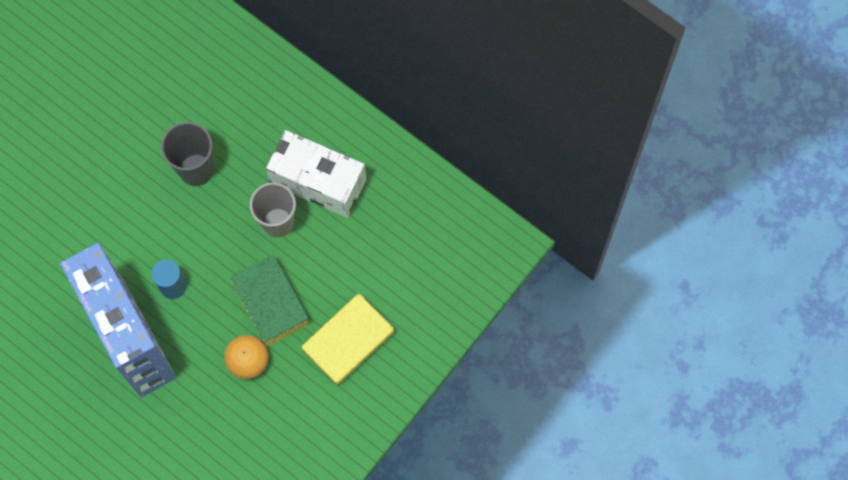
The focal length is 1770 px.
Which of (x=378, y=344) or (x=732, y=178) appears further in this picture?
(x=732, y=178)

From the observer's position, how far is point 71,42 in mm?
2710

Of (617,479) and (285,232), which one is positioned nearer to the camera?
(285,232)

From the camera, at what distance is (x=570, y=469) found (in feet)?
10.927

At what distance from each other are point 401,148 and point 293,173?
0.604ft

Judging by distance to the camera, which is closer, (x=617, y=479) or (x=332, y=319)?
(x=332, y=319)

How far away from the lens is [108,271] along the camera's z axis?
94.05 inches

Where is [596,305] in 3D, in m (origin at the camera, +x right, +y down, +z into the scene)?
(0.333, 0.126, 3.418)

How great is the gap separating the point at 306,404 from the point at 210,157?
38.3 centimetres

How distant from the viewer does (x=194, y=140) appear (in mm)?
2606

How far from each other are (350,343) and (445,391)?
2.784 ft

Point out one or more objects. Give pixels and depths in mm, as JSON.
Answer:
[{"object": "cup", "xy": [273, 209], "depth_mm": 2629}, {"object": "box", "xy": [118, 320], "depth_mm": 2370}]

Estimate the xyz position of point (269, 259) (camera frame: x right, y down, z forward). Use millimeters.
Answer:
(-225, 28, 2578)

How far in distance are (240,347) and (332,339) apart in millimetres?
133

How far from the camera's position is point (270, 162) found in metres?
2.576

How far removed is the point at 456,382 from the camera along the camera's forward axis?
3.377 metres

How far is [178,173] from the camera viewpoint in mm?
2578

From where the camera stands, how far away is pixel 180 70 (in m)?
2.697
